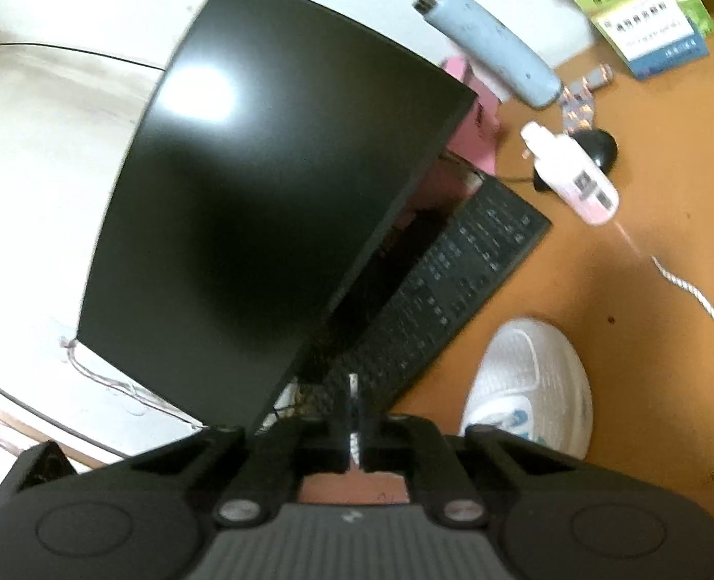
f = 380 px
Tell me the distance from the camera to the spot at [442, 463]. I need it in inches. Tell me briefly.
2.9 in or so.
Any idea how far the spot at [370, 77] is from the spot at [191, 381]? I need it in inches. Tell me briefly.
Looks like 17.5 in.
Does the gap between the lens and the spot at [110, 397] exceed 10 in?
yes
